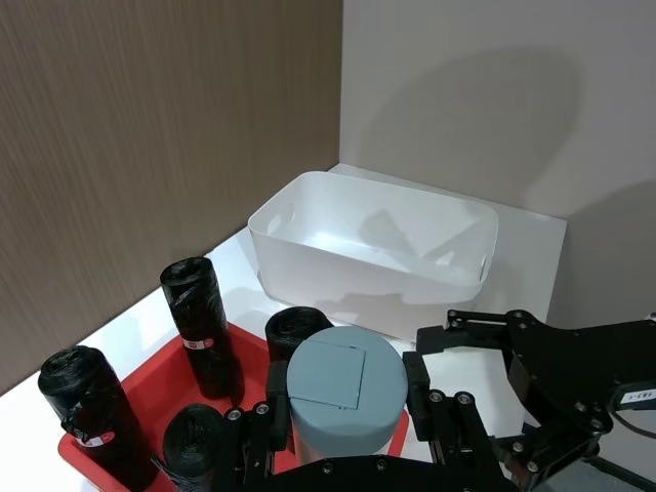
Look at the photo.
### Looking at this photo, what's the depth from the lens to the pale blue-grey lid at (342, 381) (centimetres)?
It's about 16.6 cm away.

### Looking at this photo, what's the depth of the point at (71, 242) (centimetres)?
It's about 45.5 cm away.

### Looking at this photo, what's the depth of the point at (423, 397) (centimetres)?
It's about 16.1 cm away.

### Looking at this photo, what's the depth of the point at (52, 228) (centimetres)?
It's about 43.3 cm away.

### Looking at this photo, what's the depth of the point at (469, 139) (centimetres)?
It's about 77.0 cm away.

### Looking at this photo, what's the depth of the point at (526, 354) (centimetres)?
It's about 23.3 cm away.

